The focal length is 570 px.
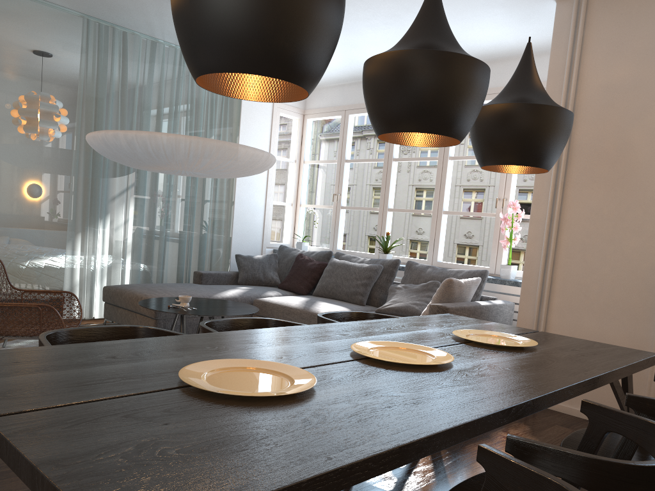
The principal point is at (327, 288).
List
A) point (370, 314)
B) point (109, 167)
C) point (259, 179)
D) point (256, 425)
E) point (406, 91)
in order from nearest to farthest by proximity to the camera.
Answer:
1. point (256, 425)
2. point (406, 91)
3. point (370, 314)
4. point (109, 167)
5. point (259, 179)

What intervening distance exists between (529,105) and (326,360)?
4.14 ft

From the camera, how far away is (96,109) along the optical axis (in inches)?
203

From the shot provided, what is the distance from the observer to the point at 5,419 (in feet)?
3.51

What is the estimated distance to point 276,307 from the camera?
5.02 meters

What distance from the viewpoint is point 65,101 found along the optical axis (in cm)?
495

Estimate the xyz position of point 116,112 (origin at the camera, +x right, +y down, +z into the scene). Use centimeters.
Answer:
(-197, -164, 528)

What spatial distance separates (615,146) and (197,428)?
3.47 m

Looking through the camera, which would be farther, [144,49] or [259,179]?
[259,179]

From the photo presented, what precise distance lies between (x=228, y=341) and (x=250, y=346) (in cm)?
9

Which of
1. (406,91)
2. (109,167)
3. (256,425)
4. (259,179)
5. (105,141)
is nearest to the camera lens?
(256,425)

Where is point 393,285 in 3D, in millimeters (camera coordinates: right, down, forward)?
(585, -23, 5048)

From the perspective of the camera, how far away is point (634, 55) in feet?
11.6

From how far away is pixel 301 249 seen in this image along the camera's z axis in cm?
665

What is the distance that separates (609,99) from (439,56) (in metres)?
2.53

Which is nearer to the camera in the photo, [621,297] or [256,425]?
[256,425]

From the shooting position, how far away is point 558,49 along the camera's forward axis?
3853 millimetres

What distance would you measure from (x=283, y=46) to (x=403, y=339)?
135 cm

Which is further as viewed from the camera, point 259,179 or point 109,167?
point 259,179

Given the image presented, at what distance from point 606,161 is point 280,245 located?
3.63m

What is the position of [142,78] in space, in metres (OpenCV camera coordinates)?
(-1.77, -2.00, 5.42)

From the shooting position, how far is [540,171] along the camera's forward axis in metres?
2.44

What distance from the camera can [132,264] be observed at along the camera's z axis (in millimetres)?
5593
